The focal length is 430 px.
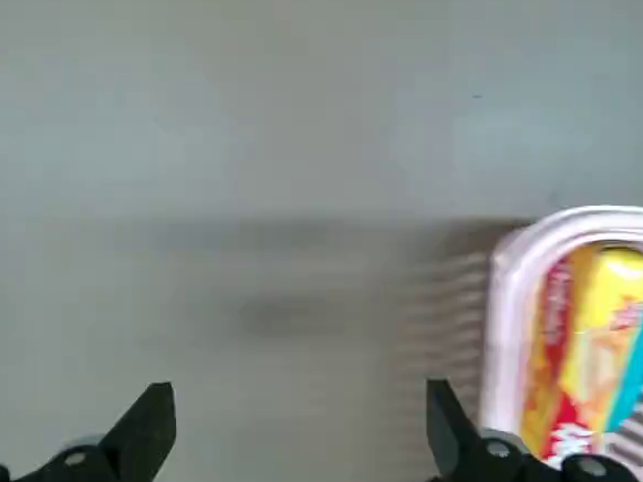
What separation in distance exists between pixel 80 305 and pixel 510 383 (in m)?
0.409

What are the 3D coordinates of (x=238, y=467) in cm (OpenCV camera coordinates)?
(-8.2, 22.5, 42.8)

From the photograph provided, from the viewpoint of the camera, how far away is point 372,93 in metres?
0.355

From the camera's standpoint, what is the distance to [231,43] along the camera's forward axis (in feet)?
1.224

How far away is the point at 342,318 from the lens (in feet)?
1.267

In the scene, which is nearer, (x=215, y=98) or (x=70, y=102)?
(x=215, y=98)

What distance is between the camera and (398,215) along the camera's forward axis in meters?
0.364

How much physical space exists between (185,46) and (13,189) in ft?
0.765

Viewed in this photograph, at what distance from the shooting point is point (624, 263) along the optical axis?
24.8 centimetres

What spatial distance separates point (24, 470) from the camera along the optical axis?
0.482 meters

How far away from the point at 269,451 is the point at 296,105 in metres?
0.328

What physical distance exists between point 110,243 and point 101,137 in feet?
0.337

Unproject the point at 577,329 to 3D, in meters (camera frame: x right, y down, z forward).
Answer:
(0.156, 0.055, 0.258)

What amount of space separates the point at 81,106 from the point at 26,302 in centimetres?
21.4

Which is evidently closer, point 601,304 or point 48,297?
point 601,304

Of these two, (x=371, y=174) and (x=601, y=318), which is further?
(x=371, y=174)

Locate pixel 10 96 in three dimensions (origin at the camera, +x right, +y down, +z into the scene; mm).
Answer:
(-308, -143, 423)

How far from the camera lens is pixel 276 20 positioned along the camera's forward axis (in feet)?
1.190

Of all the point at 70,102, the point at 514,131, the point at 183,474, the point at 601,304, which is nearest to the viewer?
the point at 601,304

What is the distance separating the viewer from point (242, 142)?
1.256 feet

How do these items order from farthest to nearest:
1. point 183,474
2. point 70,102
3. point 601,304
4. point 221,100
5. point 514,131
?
point 183,474, point 70,102, point 221,100, point 514,131, point 601,304

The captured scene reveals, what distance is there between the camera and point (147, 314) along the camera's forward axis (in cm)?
42.5

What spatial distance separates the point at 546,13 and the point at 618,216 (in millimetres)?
208
